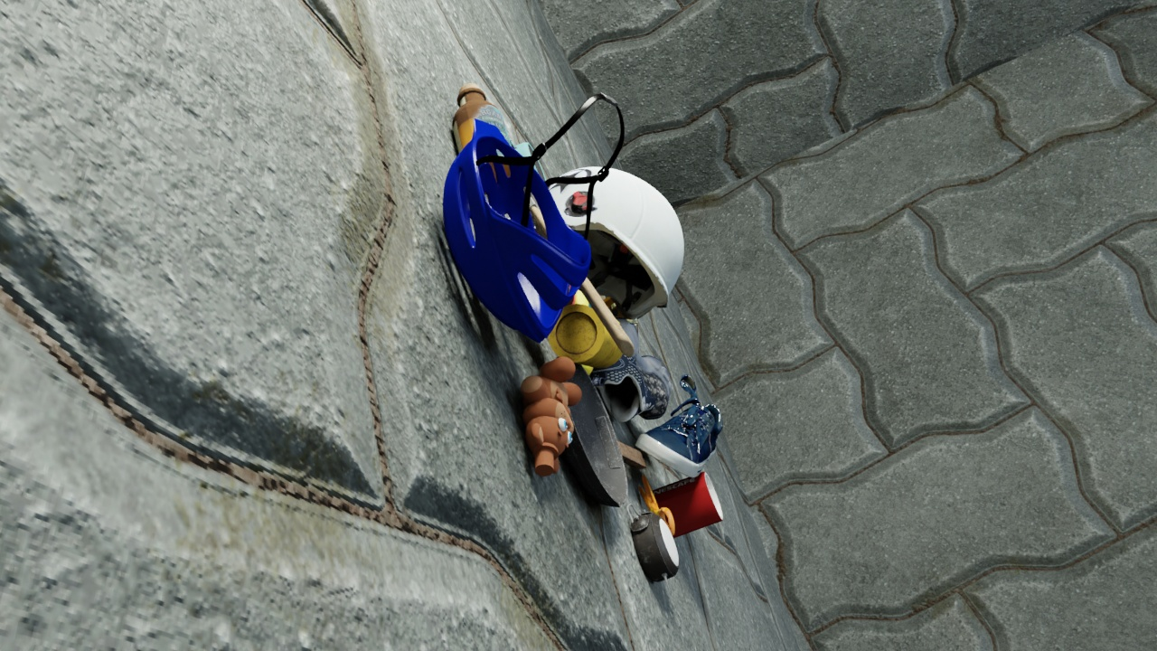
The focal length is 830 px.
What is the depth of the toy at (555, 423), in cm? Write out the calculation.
Edges: (547, 362), (555, 472)
Real size across the line of sight ≈ 11.6 cm
Apparent size = √((555 − 547)² + (472 − 362)²) = 110 px
Distance = focal length × real size ÷ apparent size = 830 × 11.6 ÷ 110 = 87.5 cm
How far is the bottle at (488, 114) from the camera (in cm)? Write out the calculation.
Edges: (464, 84), (463, 148)
Real size across the line of sight ≈ 8.2 cm
Apparent size = √((464 − 463)² + (148 − 84)²) = 64 px
Distance = focal length × real size ÷ apparent size = 830 × 8.2 ÷ 64 = 106.3 cm
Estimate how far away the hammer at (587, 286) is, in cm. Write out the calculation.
Edges: (529, 207), (632, 354)
Real size across the line of sight ≈ 21.1 cm
Apparent size = √((632 − 529)² + (354 − 207)²) = 179 px
Distance = focal length × real size ÷ apparent size = 830 × 21.1 ÷ 179 = 97.8 cm
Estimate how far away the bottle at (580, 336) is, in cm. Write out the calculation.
Edges: (566, 306), (606, 368)
Real size across the line of sight ≈ 9.3 cm
Apparent size = √((606 − 566)² + (368 − 306)²) = 74 px
Distance = focal length × real size ÷ apparent size = 830 × 9.3 ÷ 74 = 104.3 cm
